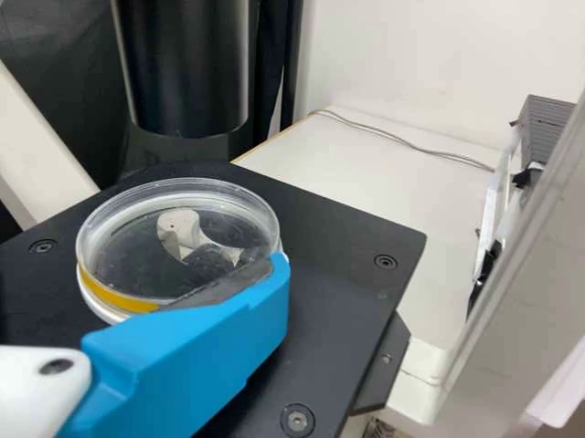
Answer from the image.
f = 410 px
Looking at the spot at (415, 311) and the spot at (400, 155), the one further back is the spot at (400, 155).
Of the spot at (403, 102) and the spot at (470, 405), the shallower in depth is the spot at (470, 405).
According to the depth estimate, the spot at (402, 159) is 704 mm from the camera.
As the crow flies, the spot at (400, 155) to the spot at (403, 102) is 160 mm.
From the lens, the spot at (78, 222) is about 218 mm away.
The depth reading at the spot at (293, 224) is 250 mm.
